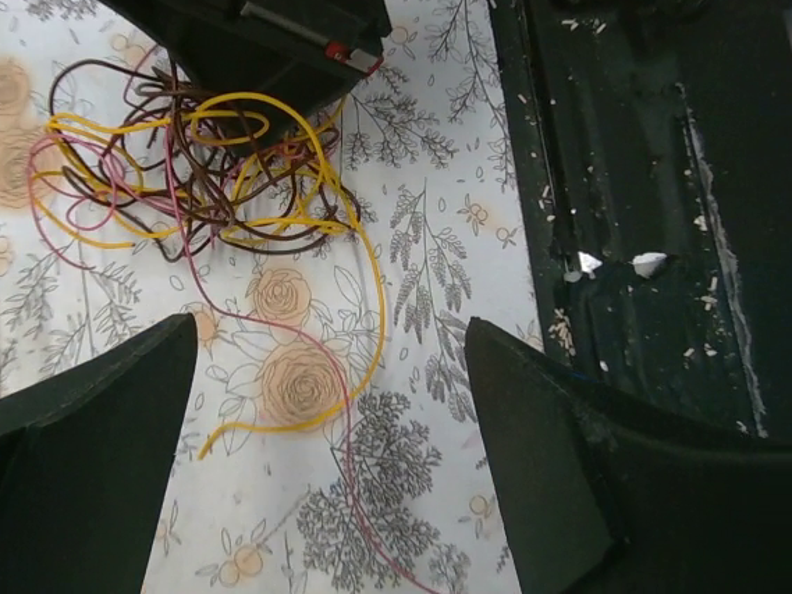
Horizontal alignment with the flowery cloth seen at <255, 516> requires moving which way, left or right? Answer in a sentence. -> That's left.
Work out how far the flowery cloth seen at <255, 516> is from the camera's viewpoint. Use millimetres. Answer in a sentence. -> The camera is 236mm from the flowery cloth seen at <255, 516>.
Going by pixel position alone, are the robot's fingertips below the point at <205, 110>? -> Yes.
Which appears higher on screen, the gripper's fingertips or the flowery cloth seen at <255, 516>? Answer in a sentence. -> The gripper's fingertips are higher in the photo.
